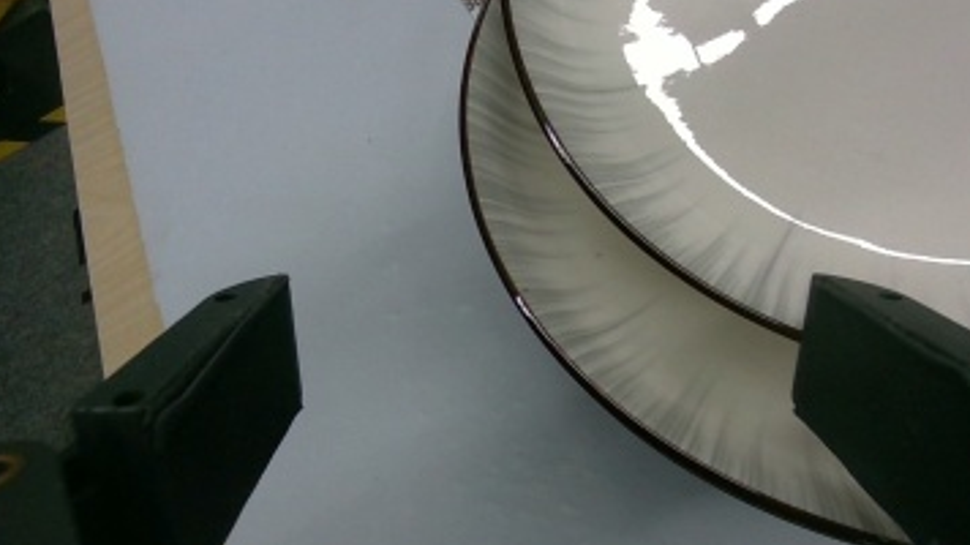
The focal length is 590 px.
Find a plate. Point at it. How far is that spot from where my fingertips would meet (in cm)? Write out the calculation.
Where the fingertips would meet: at (551, 293), depth ≈ 11.2 cm
Plate: at (679, 366), depth ≈ 11.8 cm
Ahead = object depth − fingertip depth = 11.8 − 11.2 = 0.6 cm
Right of the fingertips ≈ 2.6 cm
Down from the fingertips ≈ 1.5 cm
Distance = √(ahead² + right² + down²) = √(0.6² + 2.6² + 1.5²) = 3.1 cm
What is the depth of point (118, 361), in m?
0.200
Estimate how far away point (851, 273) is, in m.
0.119
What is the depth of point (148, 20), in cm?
23.0
